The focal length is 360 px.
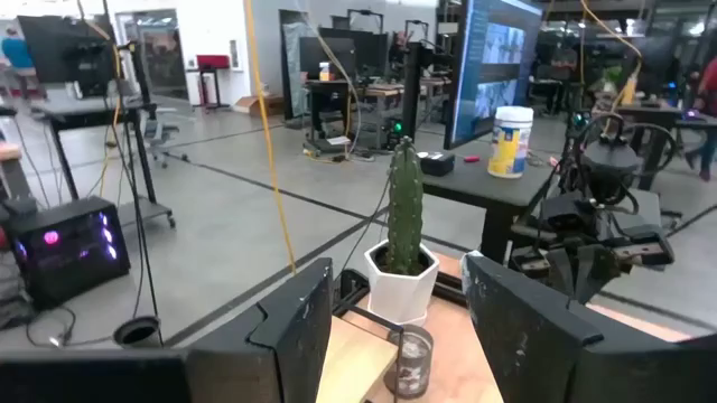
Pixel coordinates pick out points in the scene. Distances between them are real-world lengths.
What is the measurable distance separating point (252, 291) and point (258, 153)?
3.31 m

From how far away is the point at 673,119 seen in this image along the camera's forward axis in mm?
3009

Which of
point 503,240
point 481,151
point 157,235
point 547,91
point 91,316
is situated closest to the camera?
point 503,240

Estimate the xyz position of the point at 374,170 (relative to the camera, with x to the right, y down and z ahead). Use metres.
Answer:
(0.171, -0.440, 4.649)

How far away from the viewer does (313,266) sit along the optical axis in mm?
98

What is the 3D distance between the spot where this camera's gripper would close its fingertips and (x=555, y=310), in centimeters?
4.9

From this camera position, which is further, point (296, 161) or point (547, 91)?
point (547, 91)

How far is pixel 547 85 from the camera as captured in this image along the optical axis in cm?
537.1

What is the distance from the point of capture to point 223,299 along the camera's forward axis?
2.19 meters

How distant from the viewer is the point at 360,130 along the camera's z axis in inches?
220.33

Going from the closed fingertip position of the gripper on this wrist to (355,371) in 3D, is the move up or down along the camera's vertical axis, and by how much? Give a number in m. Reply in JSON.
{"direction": "down", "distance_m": 0.187}

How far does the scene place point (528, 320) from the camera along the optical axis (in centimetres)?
7.2

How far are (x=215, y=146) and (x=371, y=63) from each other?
2680mm

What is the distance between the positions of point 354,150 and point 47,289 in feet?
13.22

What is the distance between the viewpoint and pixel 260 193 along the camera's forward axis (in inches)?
151.99

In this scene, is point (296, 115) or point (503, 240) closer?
point (503, 240)

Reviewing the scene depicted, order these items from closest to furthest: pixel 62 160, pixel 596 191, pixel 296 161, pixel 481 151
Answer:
1. pixel 596 191
2. pixel 481 151
3. pixel 62 160
4. pixel 296 161

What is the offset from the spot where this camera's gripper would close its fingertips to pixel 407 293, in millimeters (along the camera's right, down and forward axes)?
(75, 146, 565)

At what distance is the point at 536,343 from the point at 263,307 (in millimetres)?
54

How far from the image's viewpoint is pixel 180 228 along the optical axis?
304.7 cm

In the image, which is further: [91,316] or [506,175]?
[91,316]

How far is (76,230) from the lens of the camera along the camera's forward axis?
211.1 cm

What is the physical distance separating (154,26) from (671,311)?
7066 mm

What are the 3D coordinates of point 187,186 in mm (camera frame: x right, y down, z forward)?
(-1911, -206, 3974)

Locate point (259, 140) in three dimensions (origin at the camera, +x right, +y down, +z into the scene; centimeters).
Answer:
(-165.1, -104.6, 586.4)

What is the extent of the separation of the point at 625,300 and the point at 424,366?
2352 mm

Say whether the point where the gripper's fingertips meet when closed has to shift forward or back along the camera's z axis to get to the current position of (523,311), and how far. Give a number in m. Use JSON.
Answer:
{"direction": "back", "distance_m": 0.037}
